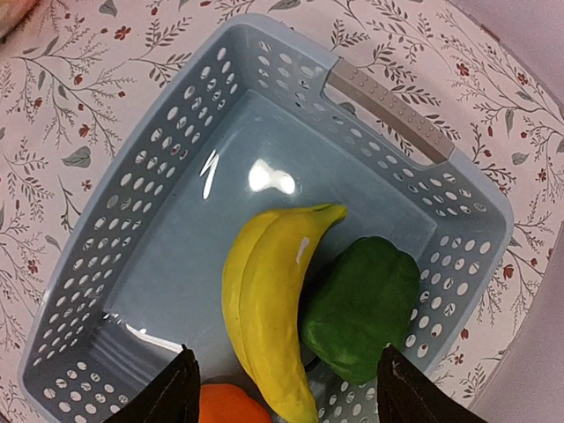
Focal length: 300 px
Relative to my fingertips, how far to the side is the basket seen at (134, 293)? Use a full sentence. The sideways correction needed to align the end effector with the basket seen at (134, 293) is 12.0 cm to the left.
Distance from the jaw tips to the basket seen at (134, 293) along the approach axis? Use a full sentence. In the gripper's forward direction, the gap from the tips to the basket seen at (134, 293) measures 10.3 cm.
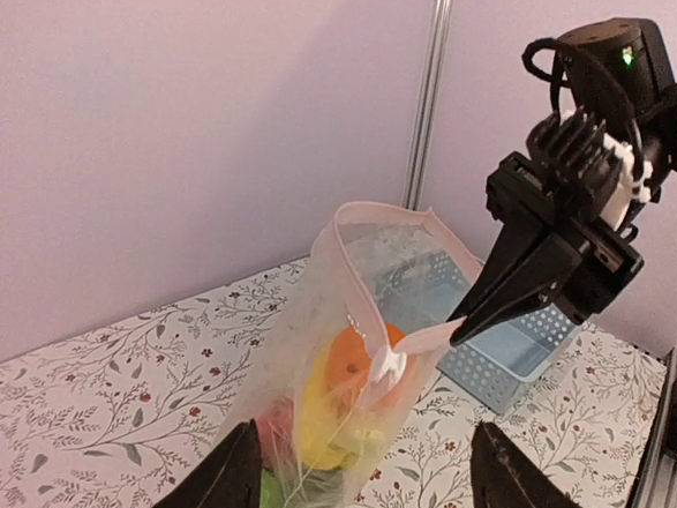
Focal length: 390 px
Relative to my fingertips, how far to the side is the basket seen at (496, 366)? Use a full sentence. The sideways correction needed to align the end effector with the basket seen at (496, 366) is 16.3 cm to the right.
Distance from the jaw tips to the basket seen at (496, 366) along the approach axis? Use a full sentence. In the gripper's forward direction, the gap from the tips to the basket seen at (496, 366) measures 28.7 cm.
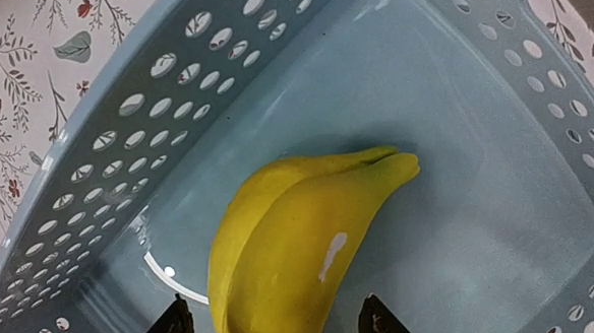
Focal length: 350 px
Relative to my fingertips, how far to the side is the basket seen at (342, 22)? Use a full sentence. The sideways correction needed to align the end effector with the basket seen at (342, 22) is 3.1 cm to the right.
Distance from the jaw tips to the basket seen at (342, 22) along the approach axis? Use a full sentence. In the gripper's forward direction, the gap from the tips to the basket seen at (342, 22) measures 9.1 cm.
